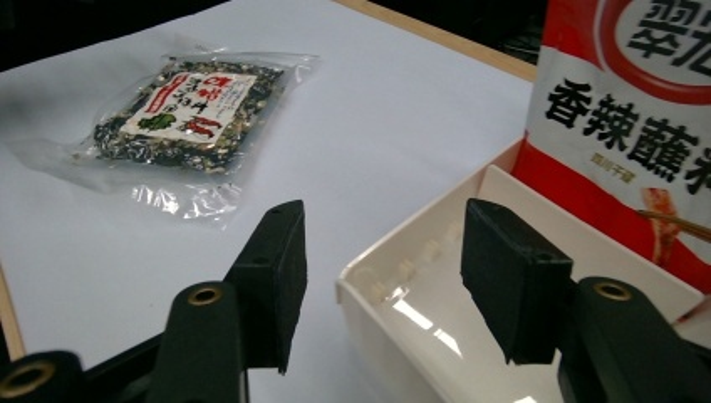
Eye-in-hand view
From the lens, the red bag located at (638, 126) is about nineteen centimetres away.
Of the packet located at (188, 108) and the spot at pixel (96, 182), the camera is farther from the packet located at (188, 108).
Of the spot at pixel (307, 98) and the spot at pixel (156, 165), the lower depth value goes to the spot at pixel (156, 165).
